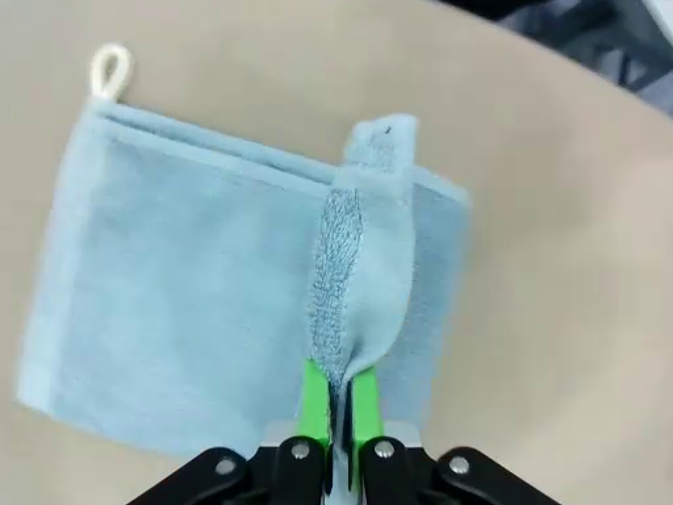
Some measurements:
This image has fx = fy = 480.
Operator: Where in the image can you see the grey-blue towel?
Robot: [195, 317]
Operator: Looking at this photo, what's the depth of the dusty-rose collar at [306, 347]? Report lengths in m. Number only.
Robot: Not in the image.
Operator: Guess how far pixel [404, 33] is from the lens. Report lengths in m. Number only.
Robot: 0.240
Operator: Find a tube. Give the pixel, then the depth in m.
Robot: Not found.
